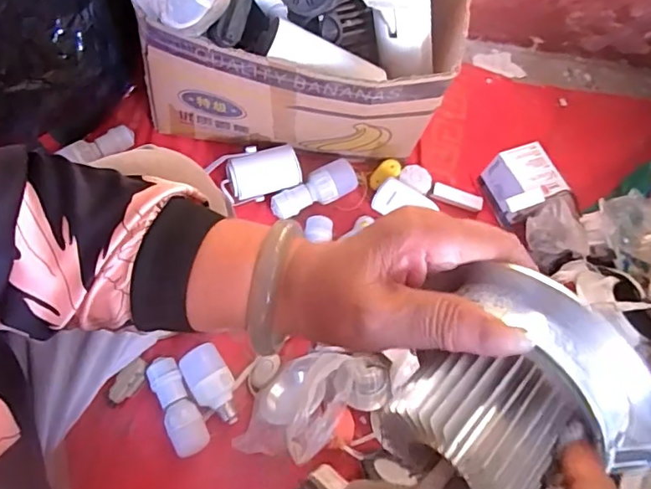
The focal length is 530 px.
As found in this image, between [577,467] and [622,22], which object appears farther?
[622,22]

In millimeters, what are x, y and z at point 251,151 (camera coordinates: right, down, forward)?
(-124, -155, 843)

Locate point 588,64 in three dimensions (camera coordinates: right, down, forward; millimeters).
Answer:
(498, -356, 1077)

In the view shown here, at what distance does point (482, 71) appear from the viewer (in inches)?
41.17

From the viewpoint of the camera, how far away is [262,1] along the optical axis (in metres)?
0.713

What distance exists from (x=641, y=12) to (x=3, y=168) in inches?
41.50

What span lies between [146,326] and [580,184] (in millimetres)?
922

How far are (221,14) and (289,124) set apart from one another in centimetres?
22.4

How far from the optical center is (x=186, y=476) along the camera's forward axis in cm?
74.2

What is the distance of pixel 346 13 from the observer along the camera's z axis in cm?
75.4

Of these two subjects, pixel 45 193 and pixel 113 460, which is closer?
pixel 45 193

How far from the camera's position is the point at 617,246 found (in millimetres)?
842

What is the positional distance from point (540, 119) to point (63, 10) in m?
0.869

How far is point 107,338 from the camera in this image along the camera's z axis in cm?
41.0

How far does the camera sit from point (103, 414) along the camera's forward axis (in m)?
0.752

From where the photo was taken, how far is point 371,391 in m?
0.783

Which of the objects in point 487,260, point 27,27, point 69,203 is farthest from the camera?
point 27,27

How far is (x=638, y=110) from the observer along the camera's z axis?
41.82 inches

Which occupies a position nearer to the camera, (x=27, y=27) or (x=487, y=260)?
(x=487, y=260)

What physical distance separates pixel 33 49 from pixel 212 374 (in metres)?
0.554

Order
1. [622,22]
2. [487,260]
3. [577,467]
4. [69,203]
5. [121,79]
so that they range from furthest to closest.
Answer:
[622,22]
[121,79]
[69,203]
[487,260]
[577,467]

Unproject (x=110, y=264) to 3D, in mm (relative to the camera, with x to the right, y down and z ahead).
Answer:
(-119, 10, 283)

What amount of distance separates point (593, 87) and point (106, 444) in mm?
1063
